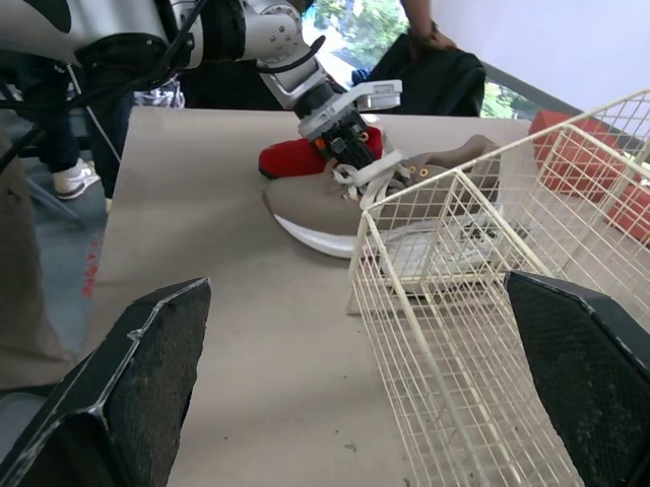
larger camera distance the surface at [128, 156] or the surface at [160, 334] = the surface at [128, 156]
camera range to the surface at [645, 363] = 2.3 in
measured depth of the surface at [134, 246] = 14.5 in
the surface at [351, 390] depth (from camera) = 11.2 in
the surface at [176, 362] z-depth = 3.1 in
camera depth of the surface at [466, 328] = 13.0 in
